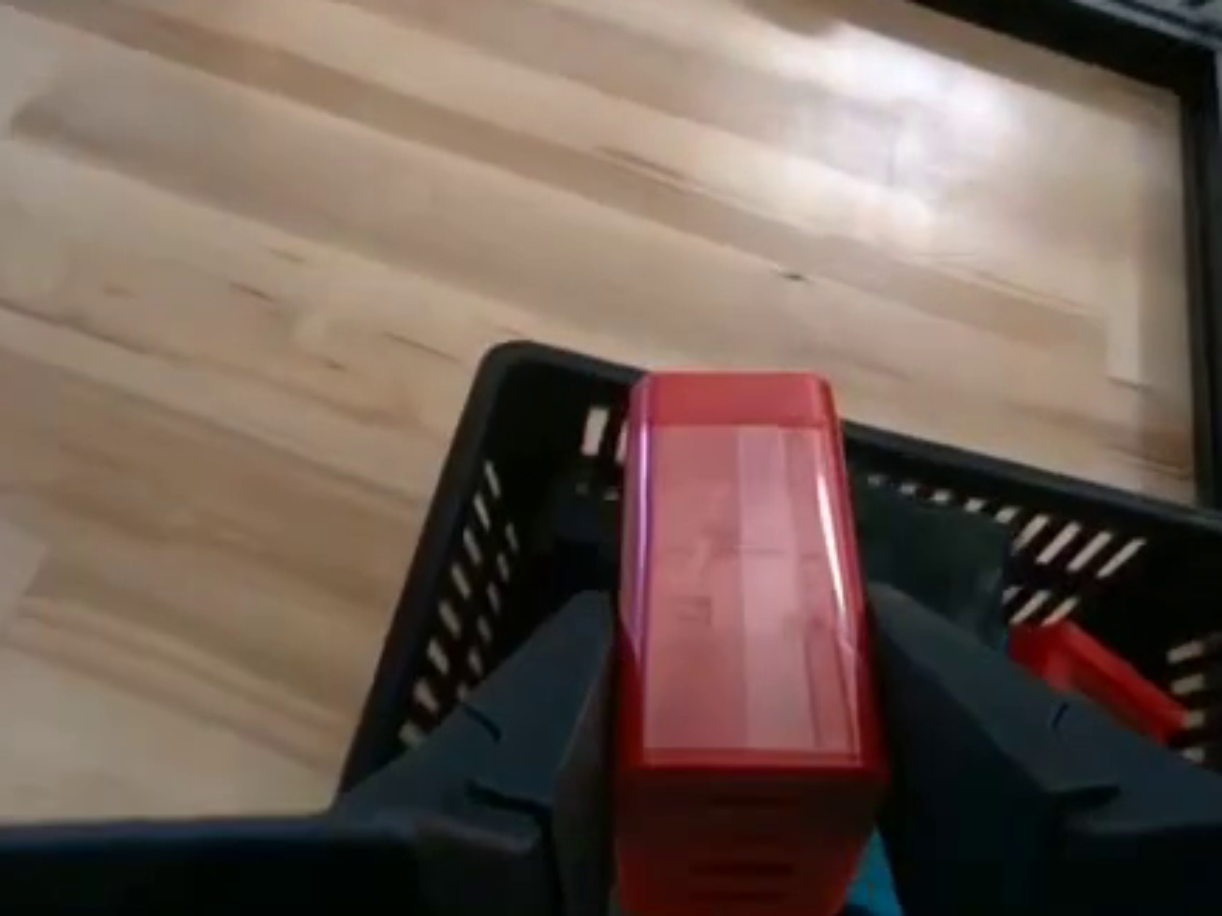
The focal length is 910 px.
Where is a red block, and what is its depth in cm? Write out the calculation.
Position in the image: (734, 622)
Opposite edges: (623, 644), (870, 649)
Size in pixels = sqrt((870 - 623)^2 + (649 - 644)^2) = 247 px
Physical size ≈ 2.6 cm
Distance = focal length * physical size / size in pixels = 910 * 2.6 / 247 = 9.6 cm
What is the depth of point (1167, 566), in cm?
18.0
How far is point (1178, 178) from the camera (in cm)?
30.7
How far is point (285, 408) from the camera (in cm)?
21.1
